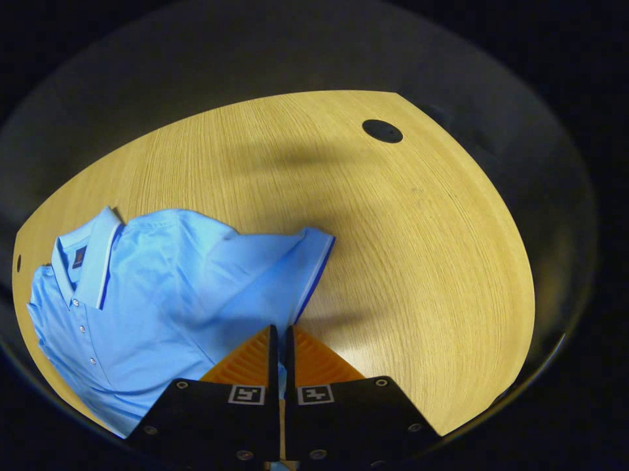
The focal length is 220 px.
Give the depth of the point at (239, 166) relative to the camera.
approx. 7.4 in
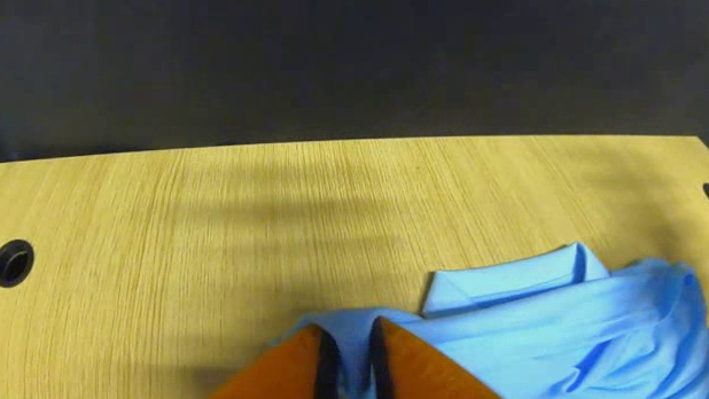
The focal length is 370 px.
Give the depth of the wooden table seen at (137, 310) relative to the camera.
approx. 9.0 in
